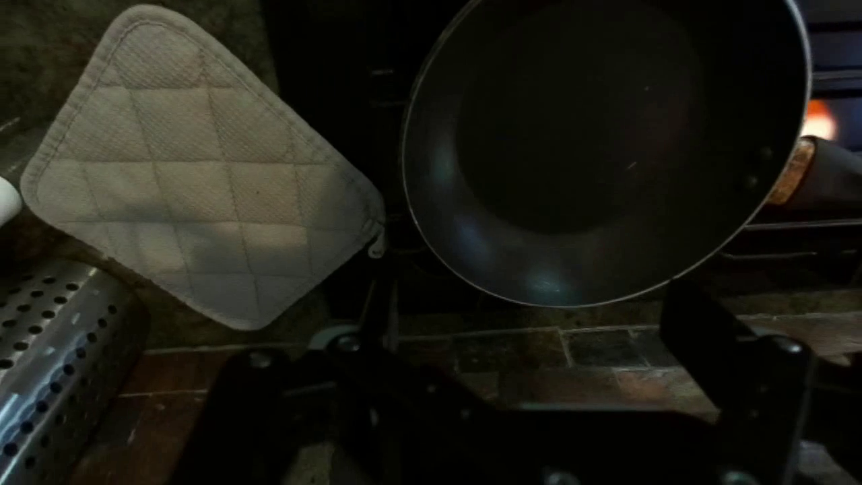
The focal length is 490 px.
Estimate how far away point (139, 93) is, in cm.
31.1
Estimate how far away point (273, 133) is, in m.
0.325
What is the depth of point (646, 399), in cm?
40.1
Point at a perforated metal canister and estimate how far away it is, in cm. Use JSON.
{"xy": [60, 357], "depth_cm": 34.7}
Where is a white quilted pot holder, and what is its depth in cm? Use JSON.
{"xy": [201, 182], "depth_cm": 34.7}
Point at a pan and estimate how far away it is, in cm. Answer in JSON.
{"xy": [607, 135], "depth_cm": 28.1}
